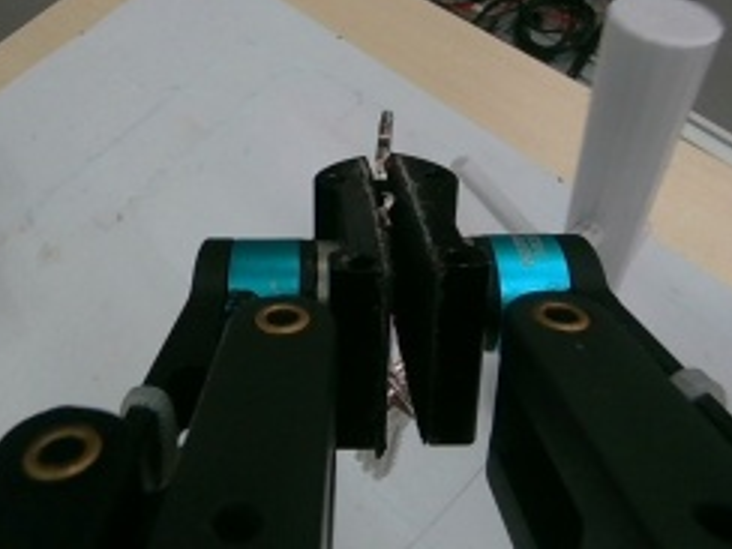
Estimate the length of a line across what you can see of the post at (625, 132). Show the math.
Actual size ≈ 1.9 cm
Edge pixels: (587, 117), (673, 151)
Size in the image = √((673 - 587)² + (151 - 117)²) = 92 px
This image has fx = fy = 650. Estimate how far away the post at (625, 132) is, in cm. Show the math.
Depth = focal length · actual size / size in the image = 650 · 1.9 / 92 = 13.4 cm
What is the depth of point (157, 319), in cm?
40.5
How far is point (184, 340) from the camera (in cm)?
7.9
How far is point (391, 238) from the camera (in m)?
0.107
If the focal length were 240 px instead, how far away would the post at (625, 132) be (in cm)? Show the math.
Depth = focal length · actual size / size in the image = 240 · 1.9 / 92 = 5.0 cm
